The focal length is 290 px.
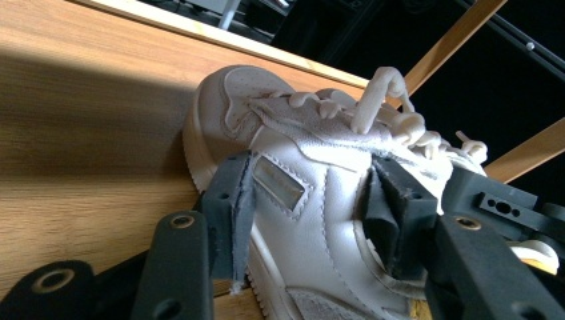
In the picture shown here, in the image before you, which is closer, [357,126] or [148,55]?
[357,126]

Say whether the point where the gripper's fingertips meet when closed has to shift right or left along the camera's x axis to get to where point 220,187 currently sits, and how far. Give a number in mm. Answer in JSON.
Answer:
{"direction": "left", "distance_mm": 27}

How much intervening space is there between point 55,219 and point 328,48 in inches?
60.19

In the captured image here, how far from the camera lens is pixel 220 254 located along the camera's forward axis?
0.245 feet

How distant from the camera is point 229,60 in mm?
230

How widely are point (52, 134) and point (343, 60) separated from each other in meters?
1.52

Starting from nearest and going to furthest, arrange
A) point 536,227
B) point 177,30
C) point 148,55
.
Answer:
point 536,227 → point 148,55 → point 177,30

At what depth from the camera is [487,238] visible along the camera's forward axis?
0.202ft

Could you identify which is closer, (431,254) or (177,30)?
(431,254)

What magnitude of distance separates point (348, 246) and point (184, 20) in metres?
0.21

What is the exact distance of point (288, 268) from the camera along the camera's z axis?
0.09 m

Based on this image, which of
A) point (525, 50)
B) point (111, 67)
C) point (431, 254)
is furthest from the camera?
point (525, 50)

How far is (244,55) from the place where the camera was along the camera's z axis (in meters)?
0.25

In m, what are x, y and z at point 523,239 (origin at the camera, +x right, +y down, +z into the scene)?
(0.111, 0.037, 0.132)

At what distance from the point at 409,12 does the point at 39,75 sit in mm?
1415

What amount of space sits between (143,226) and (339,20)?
1524 millimetres

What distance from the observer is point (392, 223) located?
0.245ft

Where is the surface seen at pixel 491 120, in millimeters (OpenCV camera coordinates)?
(699, -133, 962)

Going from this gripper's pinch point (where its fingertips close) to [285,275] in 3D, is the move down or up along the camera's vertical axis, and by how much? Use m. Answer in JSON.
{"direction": "down", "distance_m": 0.028}

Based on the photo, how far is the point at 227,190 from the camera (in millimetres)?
77

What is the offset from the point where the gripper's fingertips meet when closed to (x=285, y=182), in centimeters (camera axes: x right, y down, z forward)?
(-0.9, 0.0, -2.0)

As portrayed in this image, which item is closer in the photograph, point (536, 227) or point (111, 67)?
point (536, 227)

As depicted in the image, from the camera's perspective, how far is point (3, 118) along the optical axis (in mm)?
110

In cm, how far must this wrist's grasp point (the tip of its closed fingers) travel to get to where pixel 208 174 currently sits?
3.9

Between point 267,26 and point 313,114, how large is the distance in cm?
247.4

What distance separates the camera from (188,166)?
0.14 metres

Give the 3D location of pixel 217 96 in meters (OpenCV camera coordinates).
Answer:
(-0.031, -0.030, 0.136)
